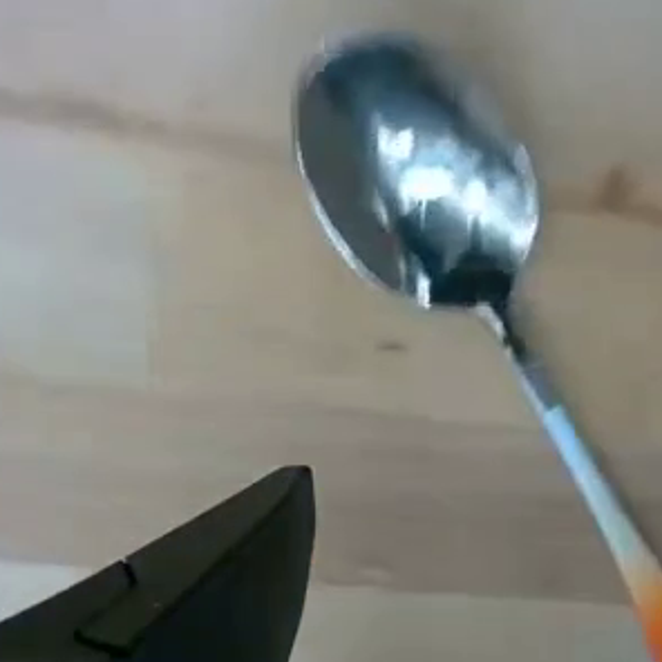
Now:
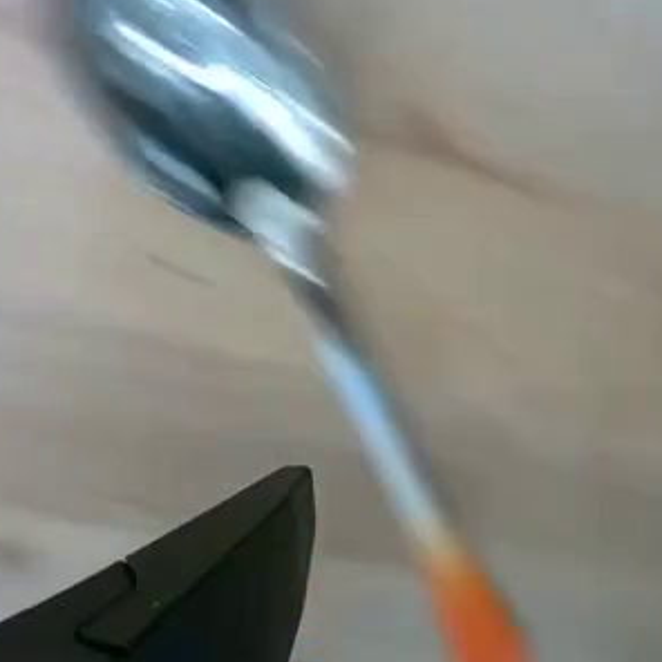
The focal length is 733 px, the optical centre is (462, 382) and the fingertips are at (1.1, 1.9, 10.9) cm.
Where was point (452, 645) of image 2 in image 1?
out of view
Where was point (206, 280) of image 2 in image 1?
[432, 360]
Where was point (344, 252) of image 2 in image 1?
[542, 315]
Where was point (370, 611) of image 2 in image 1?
[586, 646]
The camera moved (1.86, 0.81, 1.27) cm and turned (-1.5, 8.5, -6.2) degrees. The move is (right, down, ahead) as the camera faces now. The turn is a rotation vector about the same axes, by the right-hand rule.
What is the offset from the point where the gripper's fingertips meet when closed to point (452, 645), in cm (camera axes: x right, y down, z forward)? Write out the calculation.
In image 1: out of view, so can't triangulate
Depth by eye: about 17.9 cm
Right of the camera = (x - centre x) * depth / focal length = (452 - 462) * 17.9 / 733 = -0.2 cm
Down from the camera = (y - centre y) * depth / focal length = (645 - 382) * 17.9 / 733 = 6.4 cm
From the fingertips = (right, down, depth) - fingertips = (-0.2, 6.4, 17.9) - (1.1, 1.9, 10.9) = (-1.3, 4.5, 7.0) cm
Between the fingers? no
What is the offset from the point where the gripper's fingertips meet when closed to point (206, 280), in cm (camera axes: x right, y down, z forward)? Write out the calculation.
In image 1: (432, 360)
Lens distortion: small
Without the rotation = (432, 360) rotated by (1.5, -8.5, 6.2) degrees = (325, 331)
Shift in x = 325 - 206 = 119 px
Pixels from centre = 325 - 462 = -137 px
Depth = (focal length * move right - pixels from centre * move ahead) / shift = (733 * 1.86 - (-137) * 1.27) / 119 = (1363.38 - (-173.99)) / 119 = 1537.37 / 119 = 12.9 cm
Right of the camera = (x - centre x) * depth / focal length = (206 - 462) * 12.9 / 733 = -4.5 cm
Down from the camera = (y - centre y) * depth / focal length = (280 - 382) * 12.9 / 733 = -1.8 cm
From the fingertips = (right, down, depth) - fingertips = (-4.5, -1.8, 12.9) - (1.1, 1.9, 10.9) = (-5.6, -3.7, 2.0) cm
Between the fingers? no
